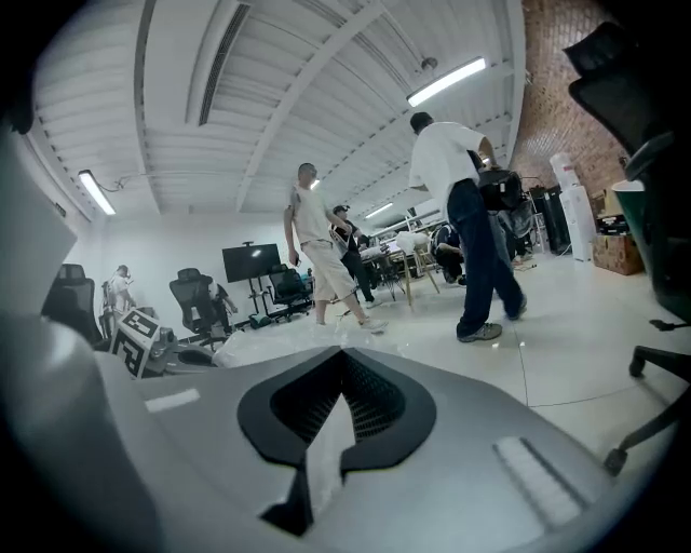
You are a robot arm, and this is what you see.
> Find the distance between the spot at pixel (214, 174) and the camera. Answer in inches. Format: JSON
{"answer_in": 88}
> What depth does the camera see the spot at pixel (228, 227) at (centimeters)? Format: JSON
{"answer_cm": 330}
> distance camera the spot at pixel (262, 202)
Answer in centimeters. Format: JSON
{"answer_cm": 372}
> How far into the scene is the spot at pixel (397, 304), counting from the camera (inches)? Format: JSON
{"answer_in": 85}
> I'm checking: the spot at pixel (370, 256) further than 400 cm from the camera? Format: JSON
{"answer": false}
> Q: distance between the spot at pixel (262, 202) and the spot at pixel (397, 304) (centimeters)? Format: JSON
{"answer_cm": 389}
